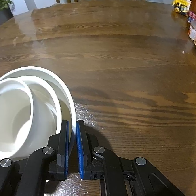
**Tell me the distance from the camera to point (x=121, y=165).
[A] 8 cm
[B] 4 cm**
A

**how far away is point (x=173, y=42) from the camera in this shot
[A] 134 cm
[B] 52 cm
[C] 33 cm
[D] 84 cm**
C

**Which is farther from the spot the photo was taken from, point (x=139, y=54) or point (x=102, y=128)?
[A] point (x=102, y=128)
[B] point (x=139, y=54)**
B

**How far from the camera would you say point (x=158, y=127) is?
[A] 6 cm
[B] 21 cm
[C] 41 cm
[D] 11 cm**
B

**I want the one farther from the camera, point (x=27, y=120) or point (x=82, y=29).
[A] point (x=27, y=120)
[B] point (x=82, y=29)**
B

**I'm wondering how far point (x=173, y=42) is from point (x=139, y=54).
[A] 25 cm
[B] 14 cm**
B

**I want to know how far point (x=82, y=29) is from point (x=27, y=120).
[A] 59 cm
[B] 33 cm**
B

